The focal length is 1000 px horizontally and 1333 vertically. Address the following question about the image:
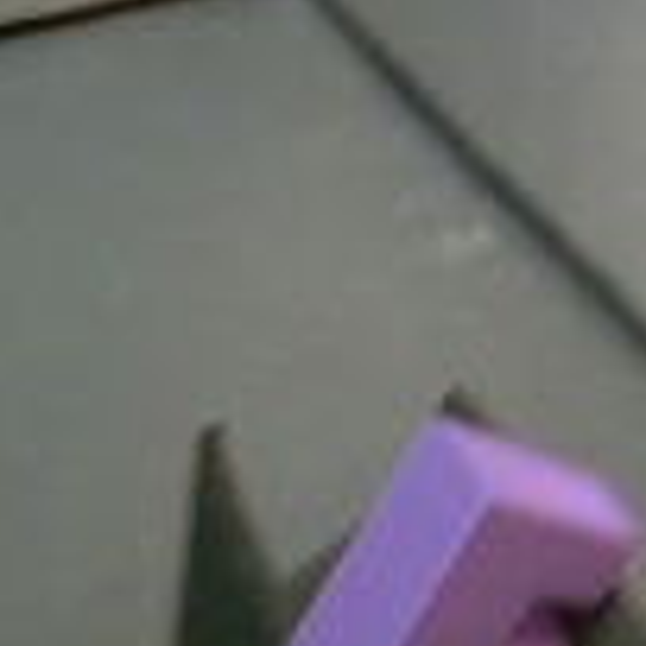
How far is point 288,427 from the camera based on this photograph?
35.7 cm

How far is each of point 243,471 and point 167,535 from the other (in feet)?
0.101

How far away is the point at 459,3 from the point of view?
48.9 centimetres

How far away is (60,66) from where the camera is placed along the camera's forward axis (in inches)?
18.02

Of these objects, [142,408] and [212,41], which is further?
[212,41]

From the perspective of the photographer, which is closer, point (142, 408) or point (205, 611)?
point (205, 611)

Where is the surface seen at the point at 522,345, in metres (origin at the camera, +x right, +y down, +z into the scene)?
(0.082, 0.007, 0.404)

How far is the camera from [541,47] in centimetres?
46.1

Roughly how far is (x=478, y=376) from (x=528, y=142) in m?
0.107

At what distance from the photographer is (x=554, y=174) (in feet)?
1.454

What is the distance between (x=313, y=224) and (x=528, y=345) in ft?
0.322

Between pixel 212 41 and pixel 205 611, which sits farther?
pixel 212 41

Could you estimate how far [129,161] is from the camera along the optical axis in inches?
16.83

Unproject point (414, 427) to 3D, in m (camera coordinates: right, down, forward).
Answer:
(0.034, 0.028, 0.367)

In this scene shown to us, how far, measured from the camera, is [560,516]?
23.7 cm

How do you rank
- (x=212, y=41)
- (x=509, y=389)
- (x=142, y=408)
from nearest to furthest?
(x=142, y=408) < (x=509, y=389) < (x=212, y=41)

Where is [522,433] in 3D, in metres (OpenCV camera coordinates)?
(0.075, 0.031, 0.374)

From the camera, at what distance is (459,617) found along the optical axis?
22.3 centimetres

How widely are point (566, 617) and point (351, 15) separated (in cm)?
30.9

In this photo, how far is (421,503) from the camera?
0.214m

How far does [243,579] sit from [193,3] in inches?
12.49

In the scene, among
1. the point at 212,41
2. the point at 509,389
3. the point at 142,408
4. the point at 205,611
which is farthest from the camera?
the point at 212,41

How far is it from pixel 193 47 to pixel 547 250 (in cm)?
18.6
